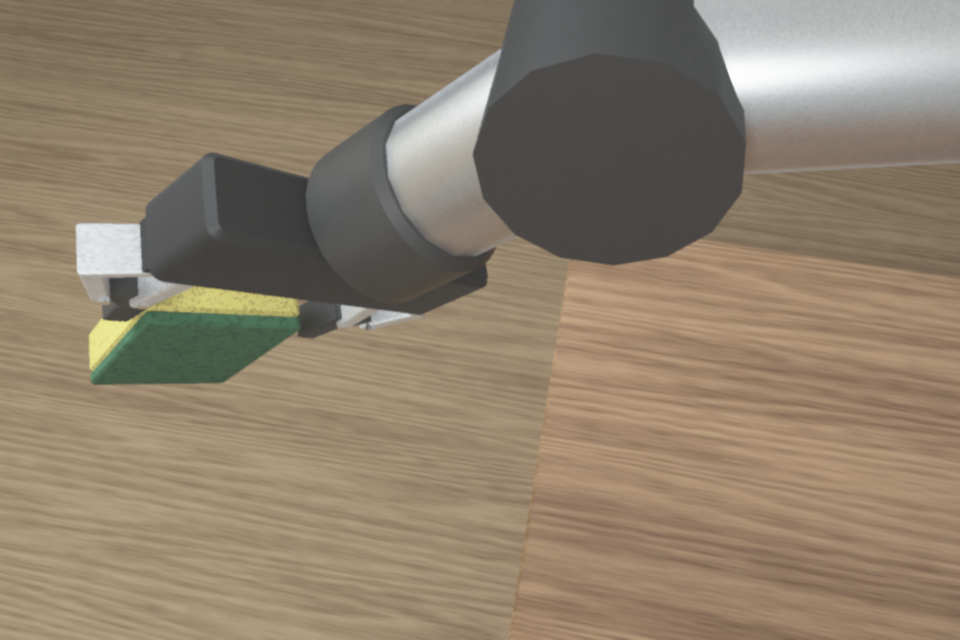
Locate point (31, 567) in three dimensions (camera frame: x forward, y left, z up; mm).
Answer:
(1226, 701, -387)

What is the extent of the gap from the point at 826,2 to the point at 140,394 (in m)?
1.437

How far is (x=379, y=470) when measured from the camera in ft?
4.409

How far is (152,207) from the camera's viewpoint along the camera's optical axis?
0.893 ft

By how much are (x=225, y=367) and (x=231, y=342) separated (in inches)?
1.87

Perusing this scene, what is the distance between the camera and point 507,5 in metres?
2.260

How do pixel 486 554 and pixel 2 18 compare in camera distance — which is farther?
pixel 2 18

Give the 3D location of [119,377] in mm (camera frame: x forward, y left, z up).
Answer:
(393, 180, -29)

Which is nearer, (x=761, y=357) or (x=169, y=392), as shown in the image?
(x=761, y=357)

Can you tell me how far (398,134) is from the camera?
0.819 ft

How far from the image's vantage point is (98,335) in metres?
0.386

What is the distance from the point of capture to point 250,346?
1.232ft

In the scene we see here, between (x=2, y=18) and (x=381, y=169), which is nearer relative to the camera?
(x=381, y=169)

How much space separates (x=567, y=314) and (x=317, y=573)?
845mm

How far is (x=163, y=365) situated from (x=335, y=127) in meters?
1.609

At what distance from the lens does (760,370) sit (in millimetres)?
535

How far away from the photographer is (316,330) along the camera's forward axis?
38.9 centimetres

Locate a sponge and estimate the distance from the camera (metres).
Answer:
(191, 338), 0.348 metres
